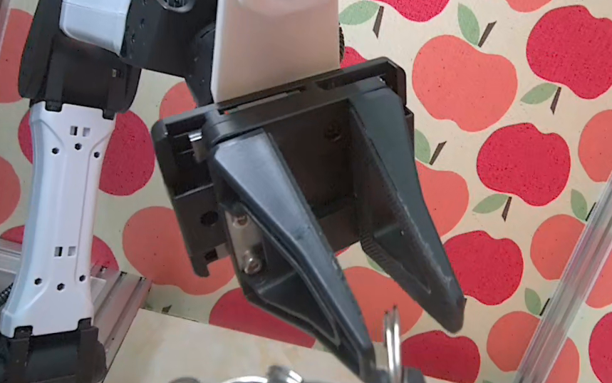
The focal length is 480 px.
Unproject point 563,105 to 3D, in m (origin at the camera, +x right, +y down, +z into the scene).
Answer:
(0.456, -0.140, 0.766)

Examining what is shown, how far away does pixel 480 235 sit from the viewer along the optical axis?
0.854 metres

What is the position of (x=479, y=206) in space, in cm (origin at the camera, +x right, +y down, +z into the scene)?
(31.8, 2.4, 83.2)

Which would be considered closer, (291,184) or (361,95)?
(291,184)

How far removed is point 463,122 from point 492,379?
0.517 m

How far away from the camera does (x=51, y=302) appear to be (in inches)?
19.48

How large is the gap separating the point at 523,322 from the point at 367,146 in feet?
2.955

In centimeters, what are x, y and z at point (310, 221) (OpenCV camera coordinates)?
(0.3, 0.8, 14.9)

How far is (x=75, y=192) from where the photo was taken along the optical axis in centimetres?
49.8

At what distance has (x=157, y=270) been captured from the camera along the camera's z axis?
87.3 cm

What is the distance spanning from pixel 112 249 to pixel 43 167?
392mm

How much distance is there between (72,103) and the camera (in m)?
0.495

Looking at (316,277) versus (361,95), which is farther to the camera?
(361,95)

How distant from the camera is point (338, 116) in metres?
0.181

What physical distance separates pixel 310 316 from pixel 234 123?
0.222 ft

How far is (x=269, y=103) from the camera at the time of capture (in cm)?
18.4

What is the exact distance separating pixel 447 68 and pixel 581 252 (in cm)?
43.7

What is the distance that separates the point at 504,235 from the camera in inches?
33.67

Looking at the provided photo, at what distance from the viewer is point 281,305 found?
7.07 inches

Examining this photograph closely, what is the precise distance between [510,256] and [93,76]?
0.732m

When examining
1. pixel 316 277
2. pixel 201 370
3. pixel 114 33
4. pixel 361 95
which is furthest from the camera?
pixel 201 370

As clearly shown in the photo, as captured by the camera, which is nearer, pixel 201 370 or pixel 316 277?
pixel 316 277

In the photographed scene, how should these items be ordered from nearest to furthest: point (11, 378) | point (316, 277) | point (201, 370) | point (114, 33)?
point (316, 277), point (114, 33), point (11, 378), point (201, 370)
